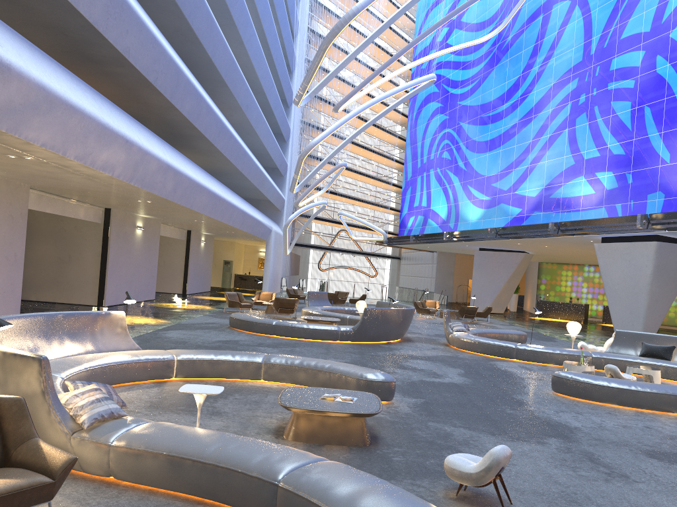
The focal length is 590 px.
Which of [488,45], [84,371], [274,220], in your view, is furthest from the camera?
[274,220]

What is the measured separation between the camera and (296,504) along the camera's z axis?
13.1ft

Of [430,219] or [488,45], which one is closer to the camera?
[488,45]

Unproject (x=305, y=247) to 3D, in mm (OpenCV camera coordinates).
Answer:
(-2875, -2265, 50461)

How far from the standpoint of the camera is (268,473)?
424 cm

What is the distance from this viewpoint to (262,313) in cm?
2263

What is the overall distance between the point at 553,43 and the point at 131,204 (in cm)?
2207

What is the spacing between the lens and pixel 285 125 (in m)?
40.0

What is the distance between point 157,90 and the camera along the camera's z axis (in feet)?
56.3

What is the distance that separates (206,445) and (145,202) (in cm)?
1387

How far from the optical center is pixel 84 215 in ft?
62.2

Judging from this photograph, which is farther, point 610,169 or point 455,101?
point 455,101

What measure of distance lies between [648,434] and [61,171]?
37.4ft

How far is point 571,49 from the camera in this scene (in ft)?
90.3

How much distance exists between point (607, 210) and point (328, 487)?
23.8 m

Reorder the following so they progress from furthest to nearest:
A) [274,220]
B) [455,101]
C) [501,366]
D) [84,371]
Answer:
[274,220], [455,101], [501,366], [84,371]

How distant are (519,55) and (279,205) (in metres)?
18.4

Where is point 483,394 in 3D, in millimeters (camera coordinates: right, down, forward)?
(2438, 2035, 9844)

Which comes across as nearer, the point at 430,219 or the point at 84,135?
the point at 84,135

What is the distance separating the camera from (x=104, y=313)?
8843 millimetres

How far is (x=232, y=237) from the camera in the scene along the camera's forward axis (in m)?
36.0

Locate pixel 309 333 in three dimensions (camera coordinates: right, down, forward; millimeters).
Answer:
(-765, 1552, 15246)

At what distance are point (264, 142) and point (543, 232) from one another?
15.5 meters
